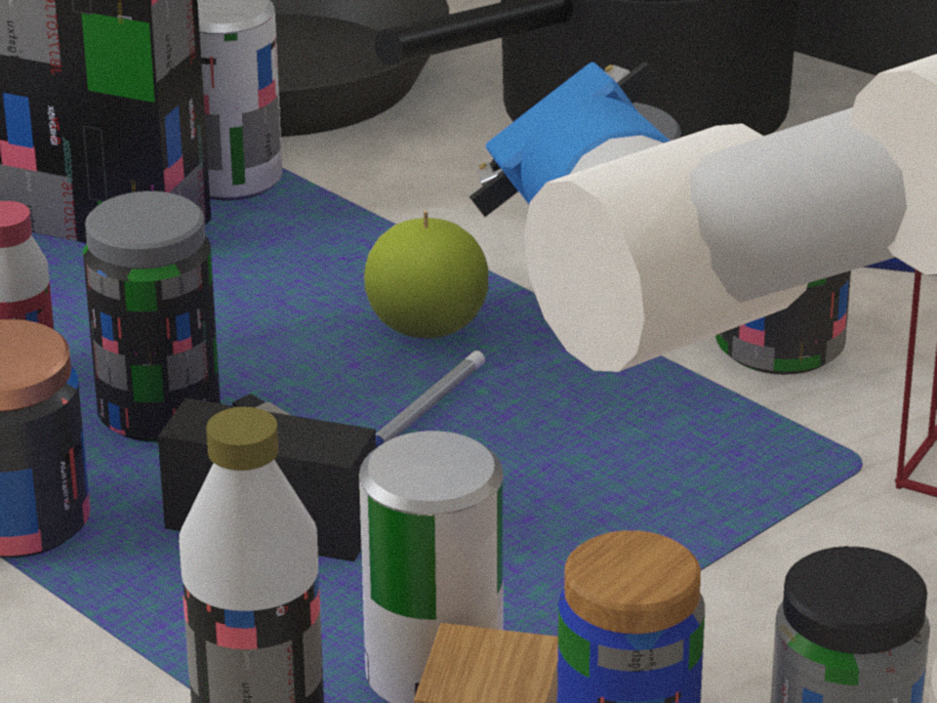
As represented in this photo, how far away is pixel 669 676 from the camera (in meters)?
1.140

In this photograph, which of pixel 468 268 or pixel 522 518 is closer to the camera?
pixel 522 518

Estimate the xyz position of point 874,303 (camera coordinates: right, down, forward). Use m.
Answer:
(0.241, -0.029, 1.622)

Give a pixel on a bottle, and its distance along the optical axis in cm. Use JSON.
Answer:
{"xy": [250, 573], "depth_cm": 116.7}

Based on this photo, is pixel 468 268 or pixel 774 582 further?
pixel 468 268

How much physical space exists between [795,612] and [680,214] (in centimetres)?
19.2

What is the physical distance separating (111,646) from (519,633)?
21.8 cm

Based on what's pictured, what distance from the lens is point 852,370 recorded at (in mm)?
1557

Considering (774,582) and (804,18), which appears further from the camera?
(804,18)

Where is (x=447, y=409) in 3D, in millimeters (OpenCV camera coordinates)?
(-12, 32, 1522)

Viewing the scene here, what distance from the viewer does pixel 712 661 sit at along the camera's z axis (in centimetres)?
132.8

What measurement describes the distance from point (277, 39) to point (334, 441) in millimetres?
611

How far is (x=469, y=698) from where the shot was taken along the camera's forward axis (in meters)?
1.210

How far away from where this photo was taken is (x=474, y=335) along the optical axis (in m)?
1.591

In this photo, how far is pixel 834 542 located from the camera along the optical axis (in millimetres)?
1413

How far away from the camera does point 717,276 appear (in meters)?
1.214

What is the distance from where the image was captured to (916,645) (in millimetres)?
1125

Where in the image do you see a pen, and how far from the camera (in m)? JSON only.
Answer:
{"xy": [429, 398], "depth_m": 1.517}

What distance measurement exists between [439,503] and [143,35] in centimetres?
47.7
